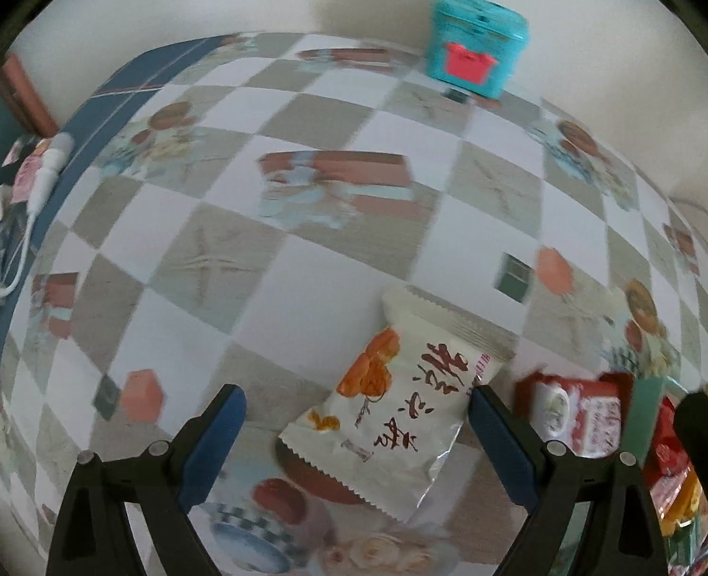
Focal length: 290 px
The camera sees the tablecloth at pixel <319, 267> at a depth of fourteen centimetres.
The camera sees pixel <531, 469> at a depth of six centimetres.
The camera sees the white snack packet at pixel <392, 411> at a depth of eleven centimetres.
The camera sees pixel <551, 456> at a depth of six centimetres.
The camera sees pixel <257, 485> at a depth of eleven centimetres.
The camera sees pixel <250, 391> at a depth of twelve centimetres.
